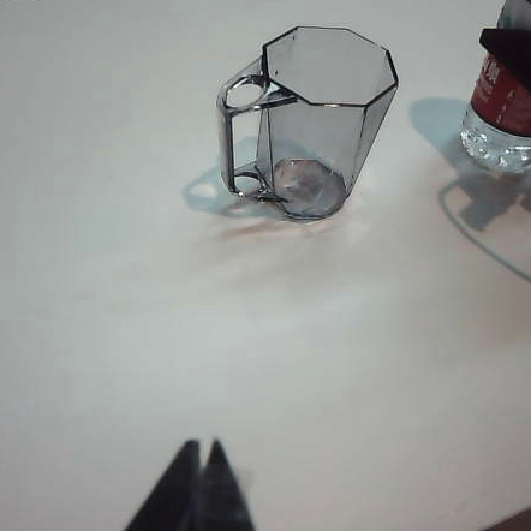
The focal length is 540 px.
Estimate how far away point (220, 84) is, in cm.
46.6
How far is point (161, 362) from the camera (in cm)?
30.5
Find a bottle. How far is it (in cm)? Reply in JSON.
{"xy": [505, 99], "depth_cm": 37.3}
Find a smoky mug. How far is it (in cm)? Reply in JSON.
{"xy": [324, 123], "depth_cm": 30.8}
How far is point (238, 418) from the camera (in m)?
0.289
